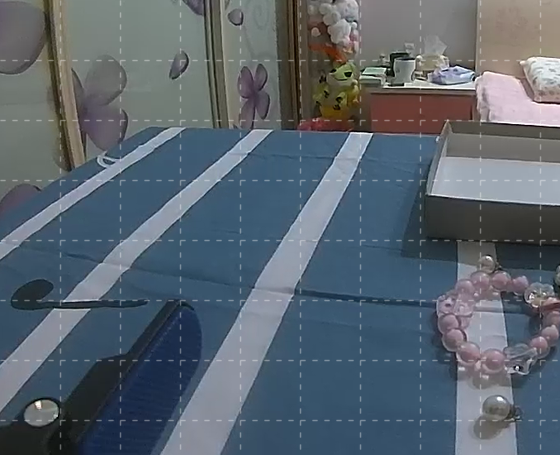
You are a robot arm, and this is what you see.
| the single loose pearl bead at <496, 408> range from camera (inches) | 8.3 |
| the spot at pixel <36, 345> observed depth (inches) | 11.6 |
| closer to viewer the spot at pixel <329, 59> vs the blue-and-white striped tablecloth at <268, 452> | blue-and-white striped tablecloth at <268, 452> |
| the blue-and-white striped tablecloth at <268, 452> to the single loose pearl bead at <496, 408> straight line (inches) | 4.2 |
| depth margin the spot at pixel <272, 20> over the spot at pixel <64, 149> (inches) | 43.3 |
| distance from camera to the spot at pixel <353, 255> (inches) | 14.3 |
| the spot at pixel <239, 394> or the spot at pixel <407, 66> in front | spot at pixel <239, 394> |
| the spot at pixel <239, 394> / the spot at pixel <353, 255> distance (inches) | 5.9 |
